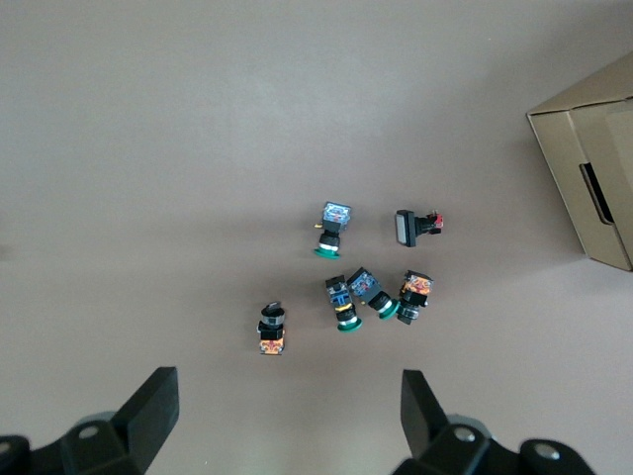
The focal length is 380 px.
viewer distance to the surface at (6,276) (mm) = 566
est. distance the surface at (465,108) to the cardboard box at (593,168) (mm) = 179
